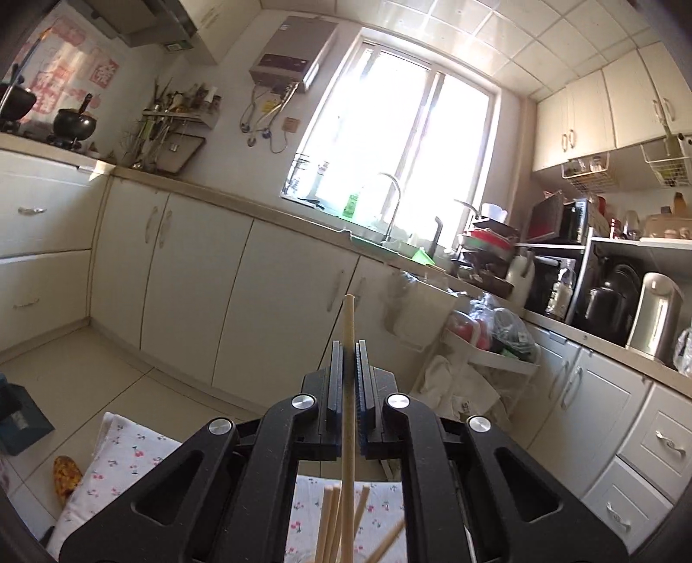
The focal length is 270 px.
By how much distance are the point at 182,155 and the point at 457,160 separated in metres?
1.642

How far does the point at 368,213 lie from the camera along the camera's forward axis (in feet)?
4.702

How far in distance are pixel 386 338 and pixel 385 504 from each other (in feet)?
2.053

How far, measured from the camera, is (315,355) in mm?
900

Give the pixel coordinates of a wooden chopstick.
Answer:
(348,320)

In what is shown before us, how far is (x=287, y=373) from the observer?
2.975 feet

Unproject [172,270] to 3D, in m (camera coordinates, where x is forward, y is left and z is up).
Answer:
(0.830, 0.626, 0.043)

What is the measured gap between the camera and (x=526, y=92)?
48.25 inches

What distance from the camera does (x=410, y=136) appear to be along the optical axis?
1428mm

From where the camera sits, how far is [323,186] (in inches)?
56.28

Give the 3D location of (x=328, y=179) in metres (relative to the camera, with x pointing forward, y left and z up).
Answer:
(1.424, 0.084, 0.577)

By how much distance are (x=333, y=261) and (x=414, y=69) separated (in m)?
1.593

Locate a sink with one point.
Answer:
(389, 247)

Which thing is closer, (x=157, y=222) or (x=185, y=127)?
(x=157, y=222)

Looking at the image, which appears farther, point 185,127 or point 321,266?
point 185,127

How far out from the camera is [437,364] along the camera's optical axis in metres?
0.787

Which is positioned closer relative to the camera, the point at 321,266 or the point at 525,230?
the point at 321,266

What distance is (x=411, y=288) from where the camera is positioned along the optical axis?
0.759 m
